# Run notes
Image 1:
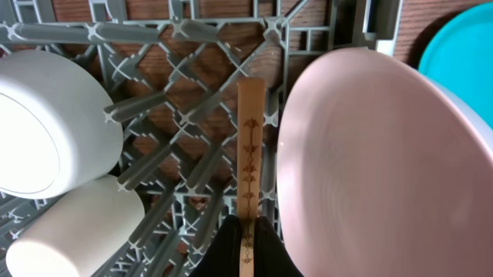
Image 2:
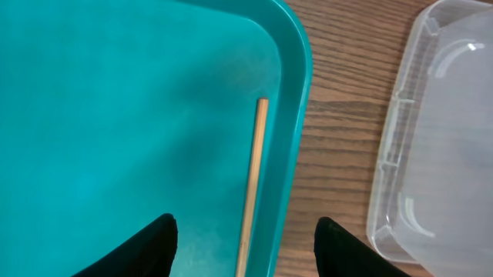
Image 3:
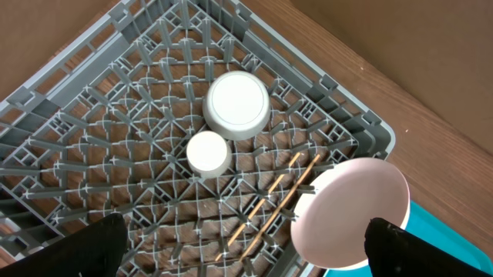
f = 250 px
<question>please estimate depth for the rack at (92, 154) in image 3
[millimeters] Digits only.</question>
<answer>436</answer>
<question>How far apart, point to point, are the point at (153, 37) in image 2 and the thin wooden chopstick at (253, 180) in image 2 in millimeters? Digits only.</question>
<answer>113</answer>
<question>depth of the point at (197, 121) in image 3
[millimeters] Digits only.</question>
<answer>466</answer>
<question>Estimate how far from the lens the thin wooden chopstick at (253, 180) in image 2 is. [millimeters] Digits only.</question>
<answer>173</answer>
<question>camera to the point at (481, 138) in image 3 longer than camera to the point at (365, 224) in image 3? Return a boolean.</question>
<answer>true</answer>
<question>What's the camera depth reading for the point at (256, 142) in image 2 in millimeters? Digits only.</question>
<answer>171</answer>
